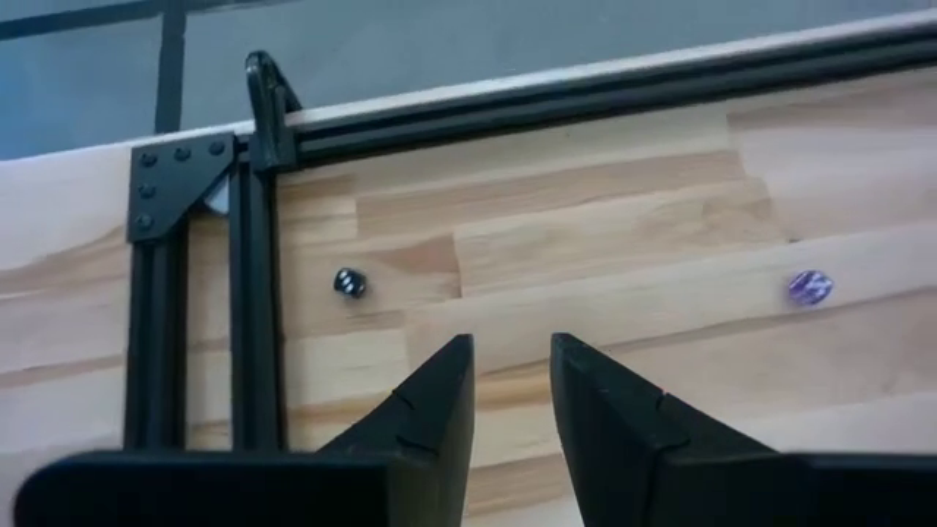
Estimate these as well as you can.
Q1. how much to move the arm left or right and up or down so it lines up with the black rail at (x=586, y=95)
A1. 56 mm to the right and 55 mm up, then it's aligned.

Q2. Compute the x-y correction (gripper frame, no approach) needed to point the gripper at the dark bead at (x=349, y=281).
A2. In the end effector's frame, pointing the fingers straight at the dark bead at (x=349, y=281) calls for a shift of 77 mm to the left and 39 mm down.

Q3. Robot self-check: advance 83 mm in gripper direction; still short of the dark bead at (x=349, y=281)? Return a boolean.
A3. True

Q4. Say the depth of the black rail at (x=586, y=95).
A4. That's 280 mm.

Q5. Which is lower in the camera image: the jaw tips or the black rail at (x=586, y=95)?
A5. The jaw tips are lower in the camera image.

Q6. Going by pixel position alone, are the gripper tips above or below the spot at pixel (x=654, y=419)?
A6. In the shot, the gripper tips are above the spot at pixel (x=654, y=419).

